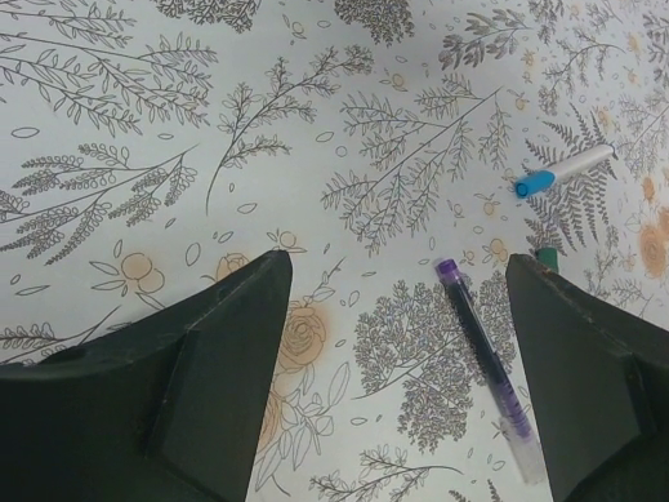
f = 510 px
How far are the gripper fingertips from the purple pen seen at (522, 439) (centimetres)? Return JSON. -> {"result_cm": 20.5}
